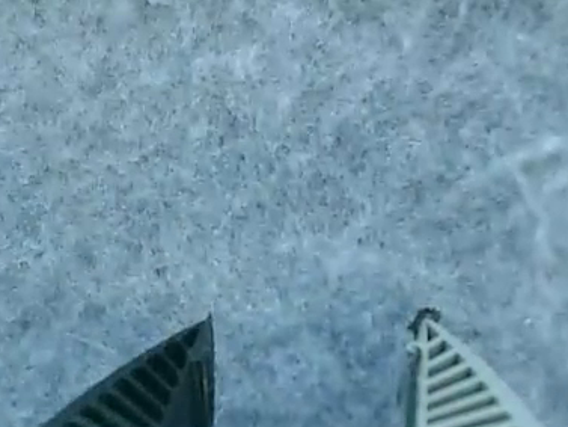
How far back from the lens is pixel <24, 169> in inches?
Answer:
6.0
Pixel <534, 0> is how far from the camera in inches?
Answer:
5.4
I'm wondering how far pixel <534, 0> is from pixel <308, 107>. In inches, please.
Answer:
1.9
